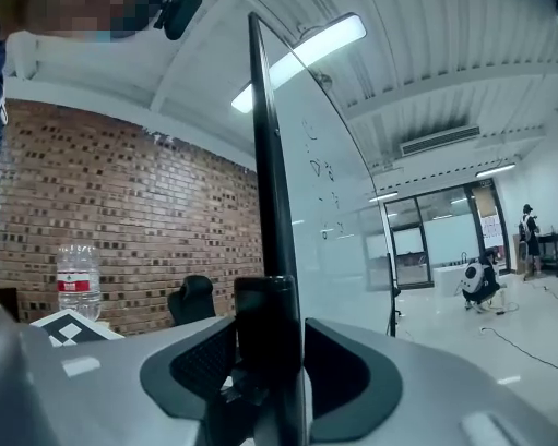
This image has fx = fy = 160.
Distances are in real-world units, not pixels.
Now find how far the spot at pixel (238, 192) is from the spot at pixel (412, 191).
Answer: ~301 centimeters
Figure out whether the spot at pixel (147, 118) or the spot at pixel (412, 191) is nearer the camera.
Answer: the spot at pixel (147, 118)
Q: distance between the spot at pixel (424, 254) and the spot at pixel (129, 304)?
Answer: ~384 centimeters
